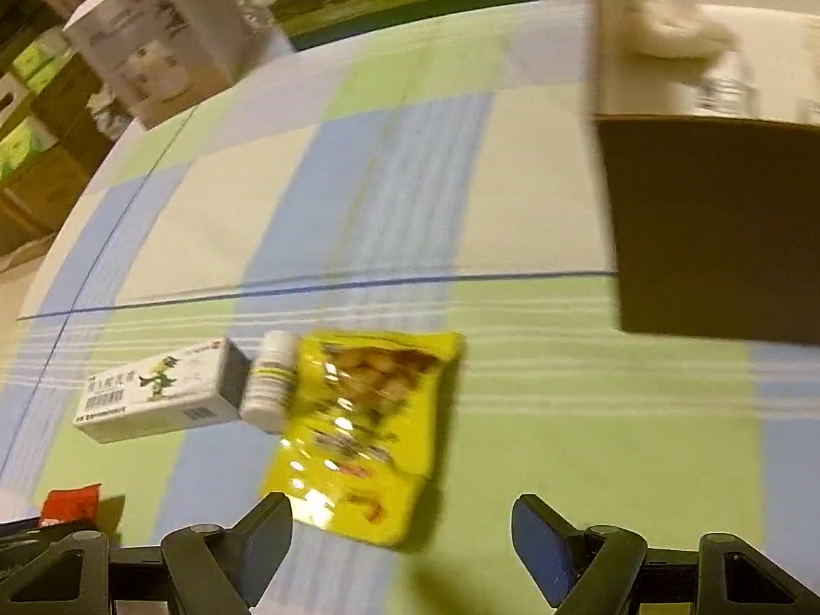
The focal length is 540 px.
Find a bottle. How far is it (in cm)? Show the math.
Location: (270, 382)
Endpoints: (260, 429), (280, 330)
Apparent span = sqrt((280 - 260)^2 + (429 - 330)^2) = 101 px
Actual span: about 5.2 cm
Distance = focal length * actual span / apparent span = 540 * 5.2 / 101 = 27.8 cm
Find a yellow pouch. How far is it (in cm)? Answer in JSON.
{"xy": [366, 425], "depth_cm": 23.6}
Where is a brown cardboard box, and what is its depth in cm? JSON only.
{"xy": [780, 240], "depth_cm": 14.2}
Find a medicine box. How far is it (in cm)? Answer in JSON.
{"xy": [159, 393], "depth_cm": 28.3}
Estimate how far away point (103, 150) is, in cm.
107.0
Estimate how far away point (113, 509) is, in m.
0.29
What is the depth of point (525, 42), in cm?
36.5
